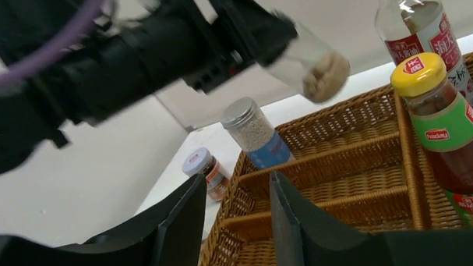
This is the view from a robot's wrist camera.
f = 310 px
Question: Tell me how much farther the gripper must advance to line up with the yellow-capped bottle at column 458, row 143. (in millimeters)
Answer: ~51 mm

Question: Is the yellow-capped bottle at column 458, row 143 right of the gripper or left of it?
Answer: Right

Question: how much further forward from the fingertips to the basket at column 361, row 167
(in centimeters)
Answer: ~15.5 cm

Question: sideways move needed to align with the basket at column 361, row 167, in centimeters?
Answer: Right 15.9 cm

